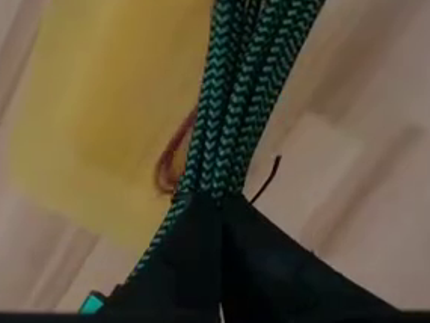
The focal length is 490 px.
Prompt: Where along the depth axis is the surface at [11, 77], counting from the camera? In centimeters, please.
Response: Depth: 35.0 cm.

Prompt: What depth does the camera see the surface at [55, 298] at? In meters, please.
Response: It's 0.387 m away.

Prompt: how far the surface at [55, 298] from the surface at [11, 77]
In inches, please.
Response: I get 7.0 in.

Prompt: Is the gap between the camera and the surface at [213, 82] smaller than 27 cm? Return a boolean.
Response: true

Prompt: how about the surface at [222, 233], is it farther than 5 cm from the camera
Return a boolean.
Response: true

